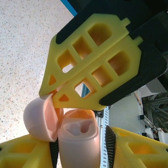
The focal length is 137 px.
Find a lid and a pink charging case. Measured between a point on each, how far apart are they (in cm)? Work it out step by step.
Lid: pixel (41, 117), depth ≈ 6.4 cm
Pink charging case: pixel (79, 145), depth ≈ 6.1 cm
Difference across the image ≈ 2.1 cm
Depth difference = 6.4 − 6.1 = 0.3 cm
Total distance = √(difference across the image² + depth difference²) = √(2.1² + 0.3²) = 2.1 cm
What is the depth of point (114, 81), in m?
0.07
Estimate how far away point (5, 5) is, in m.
0.32
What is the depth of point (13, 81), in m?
0.28
